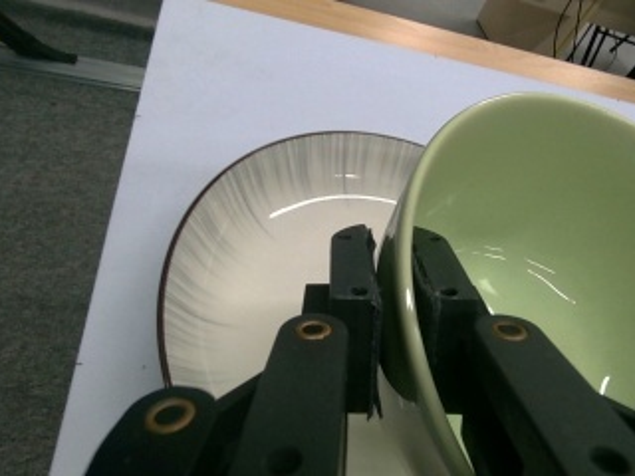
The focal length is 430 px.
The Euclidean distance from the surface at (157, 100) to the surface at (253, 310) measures 5 inches.
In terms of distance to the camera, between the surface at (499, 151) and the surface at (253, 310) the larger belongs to the surface at (253, 310).
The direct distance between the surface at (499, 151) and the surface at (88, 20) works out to 55 inches.
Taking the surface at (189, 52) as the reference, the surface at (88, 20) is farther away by 37 inches.
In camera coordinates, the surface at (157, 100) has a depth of 9 inches.
